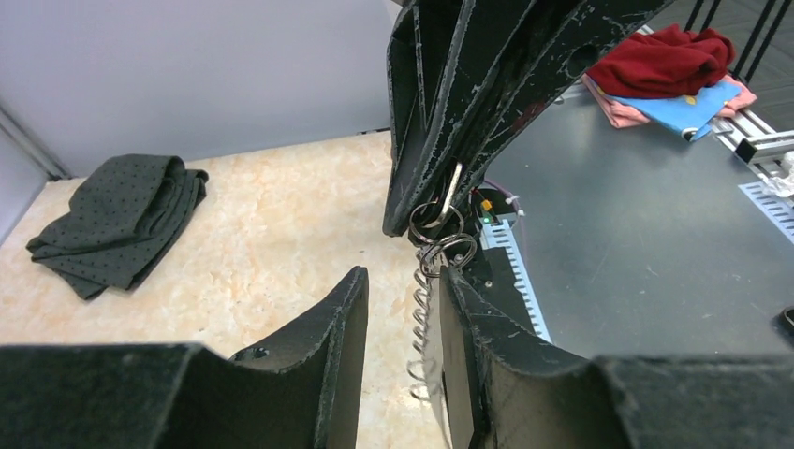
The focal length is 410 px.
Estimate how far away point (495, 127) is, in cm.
12.3
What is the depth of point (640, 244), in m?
0.539
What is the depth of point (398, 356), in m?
0.478
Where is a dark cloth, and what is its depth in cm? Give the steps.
Pixel: (103, 245)
Edge pixels: (67, 281), (179, 159)
Apparent size = √((179 − 67)² + (281 − 159)²) = 166 px
Actual size ≈ 24.7 cm
Depth = focal length × actual size ÷ apparent size = 410 × 24.7 ÷ 166 = 61.0 cm
